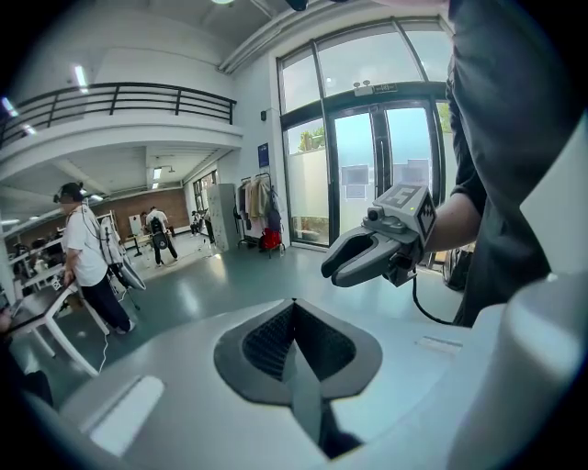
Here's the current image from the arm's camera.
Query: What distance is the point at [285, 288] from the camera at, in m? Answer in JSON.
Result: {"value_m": 1.71}
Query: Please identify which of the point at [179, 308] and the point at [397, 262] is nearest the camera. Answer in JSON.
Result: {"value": "point at [397, 262]"}
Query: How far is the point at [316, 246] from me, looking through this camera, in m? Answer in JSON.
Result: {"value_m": 2.67}
